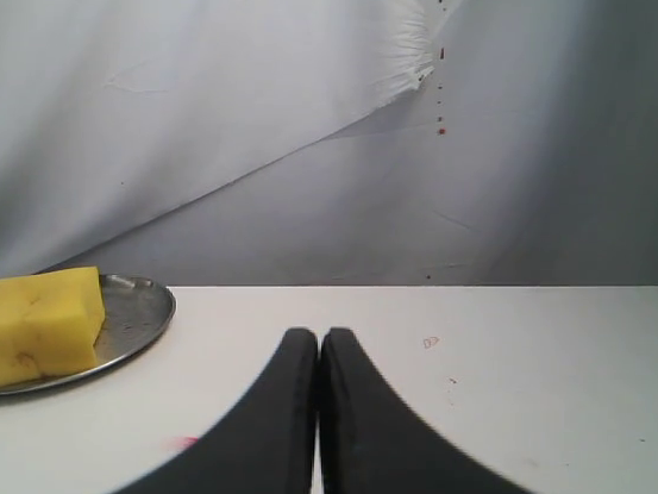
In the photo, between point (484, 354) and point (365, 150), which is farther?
point (365, 150)

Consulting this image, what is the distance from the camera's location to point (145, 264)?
34.55 inches

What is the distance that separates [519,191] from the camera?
84.2 centimetres

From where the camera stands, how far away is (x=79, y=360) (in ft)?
1.821

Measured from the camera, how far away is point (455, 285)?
90.1cm

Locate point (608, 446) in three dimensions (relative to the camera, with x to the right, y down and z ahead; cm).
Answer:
(20.6, 14.7, 44.6)

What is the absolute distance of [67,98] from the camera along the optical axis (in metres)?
0.754

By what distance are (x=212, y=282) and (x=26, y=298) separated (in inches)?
13.27

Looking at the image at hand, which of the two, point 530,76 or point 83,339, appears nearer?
point 83,339

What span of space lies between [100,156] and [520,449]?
63.3cm

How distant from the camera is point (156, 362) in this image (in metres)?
0.575

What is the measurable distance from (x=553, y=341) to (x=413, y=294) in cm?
16.8

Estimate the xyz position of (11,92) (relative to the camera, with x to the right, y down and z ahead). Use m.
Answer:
(-0.408, -0.199, 0.745)

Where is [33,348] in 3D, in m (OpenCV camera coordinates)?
(-0.273, 0.093, 0.540)

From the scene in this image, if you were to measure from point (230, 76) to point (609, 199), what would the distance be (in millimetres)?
551

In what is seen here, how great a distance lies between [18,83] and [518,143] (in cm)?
66.3

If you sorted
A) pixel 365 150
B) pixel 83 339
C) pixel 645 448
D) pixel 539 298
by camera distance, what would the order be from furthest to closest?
pixel 365 150
pixel 539 298
pixel 83 339
pixel 645 448

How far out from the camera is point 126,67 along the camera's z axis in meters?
0.744

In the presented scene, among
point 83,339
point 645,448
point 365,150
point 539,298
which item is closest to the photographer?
point 645,448

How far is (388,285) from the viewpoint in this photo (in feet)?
2.949

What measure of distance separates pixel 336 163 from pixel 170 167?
23.0 cm

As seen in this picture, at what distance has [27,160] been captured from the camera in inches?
31.06

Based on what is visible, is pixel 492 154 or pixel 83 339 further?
pixel 492 154
